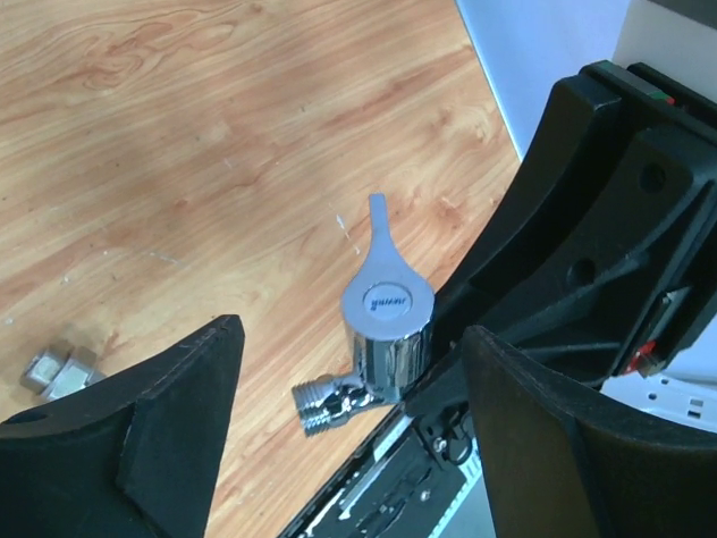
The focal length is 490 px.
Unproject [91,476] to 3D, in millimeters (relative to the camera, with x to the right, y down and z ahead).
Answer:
(-37, 29, 67)

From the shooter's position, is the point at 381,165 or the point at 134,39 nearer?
the point at 134,39

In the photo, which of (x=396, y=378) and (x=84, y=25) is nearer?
(x=396, y=378)

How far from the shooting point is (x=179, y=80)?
0.36m

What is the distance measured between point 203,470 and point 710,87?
0.549 feet

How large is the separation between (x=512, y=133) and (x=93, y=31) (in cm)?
49.0

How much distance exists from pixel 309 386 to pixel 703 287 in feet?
0.44

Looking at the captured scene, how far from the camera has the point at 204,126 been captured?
0.38m

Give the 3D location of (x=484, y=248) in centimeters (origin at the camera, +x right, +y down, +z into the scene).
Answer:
(4.5, -0.7, 17.5)

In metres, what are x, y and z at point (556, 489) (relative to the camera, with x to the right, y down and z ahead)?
(0.033, 0.037, 0.081)

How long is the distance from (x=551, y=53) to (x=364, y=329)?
1.931 ft

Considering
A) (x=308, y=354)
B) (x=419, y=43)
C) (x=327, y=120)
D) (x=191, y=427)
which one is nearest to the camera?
(x=191, y=427)

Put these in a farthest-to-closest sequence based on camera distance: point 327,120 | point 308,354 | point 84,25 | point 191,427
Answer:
point 327,120 > point 308,354 > point 84,25 > point 191,427

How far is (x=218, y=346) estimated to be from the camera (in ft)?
0.42

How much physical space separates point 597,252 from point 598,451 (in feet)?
0.30

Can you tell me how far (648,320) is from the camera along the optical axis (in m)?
0.16

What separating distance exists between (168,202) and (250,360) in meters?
0.14

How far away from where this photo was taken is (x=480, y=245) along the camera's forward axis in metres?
0.18

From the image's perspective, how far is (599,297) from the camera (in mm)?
169

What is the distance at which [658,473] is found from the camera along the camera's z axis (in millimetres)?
54

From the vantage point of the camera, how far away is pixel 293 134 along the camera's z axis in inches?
16.66

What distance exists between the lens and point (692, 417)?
0.37m

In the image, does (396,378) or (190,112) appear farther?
(190,112)
